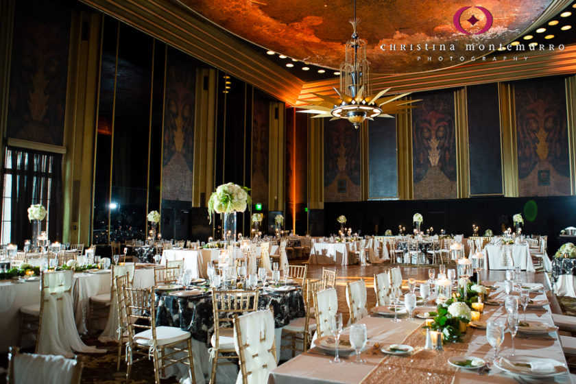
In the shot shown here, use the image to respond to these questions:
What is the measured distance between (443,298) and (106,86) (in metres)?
11.0

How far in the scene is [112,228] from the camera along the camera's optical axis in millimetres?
11680

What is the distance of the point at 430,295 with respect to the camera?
3.99 metres

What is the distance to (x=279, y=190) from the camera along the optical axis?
1891 centimetres

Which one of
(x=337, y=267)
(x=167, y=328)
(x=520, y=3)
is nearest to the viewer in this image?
(x=167, y=328)

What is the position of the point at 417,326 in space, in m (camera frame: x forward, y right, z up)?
(2.86, 0.86, -0.90)

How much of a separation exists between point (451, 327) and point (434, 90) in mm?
17916

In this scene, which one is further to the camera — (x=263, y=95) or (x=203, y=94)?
(x=263, y=95)

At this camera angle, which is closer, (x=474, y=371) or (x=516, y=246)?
(x=474, y=371)

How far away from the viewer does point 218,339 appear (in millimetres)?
3557

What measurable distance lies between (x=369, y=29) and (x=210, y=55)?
599 cm

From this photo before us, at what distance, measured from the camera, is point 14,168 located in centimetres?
972

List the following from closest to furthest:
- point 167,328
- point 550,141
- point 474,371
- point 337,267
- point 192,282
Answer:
point 474,371, point 167,328, point 192,282, point 337,267, point 550,141

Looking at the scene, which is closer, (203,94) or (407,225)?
(203,94)

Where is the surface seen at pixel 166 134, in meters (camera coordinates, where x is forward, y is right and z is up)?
(13.70, -3.90, 1.83)

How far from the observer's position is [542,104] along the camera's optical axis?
56.1 feet

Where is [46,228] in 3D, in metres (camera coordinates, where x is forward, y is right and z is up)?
(10.31, -5.81, -0.88)

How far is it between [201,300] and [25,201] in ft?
26.1

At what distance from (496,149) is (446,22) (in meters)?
8.15

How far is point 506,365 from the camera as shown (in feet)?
6.39

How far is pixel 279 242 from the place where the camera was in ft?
52.1

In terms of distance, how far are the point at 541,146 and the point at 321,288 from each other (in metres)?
16.0

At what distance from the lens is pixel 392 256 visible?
51.5ft
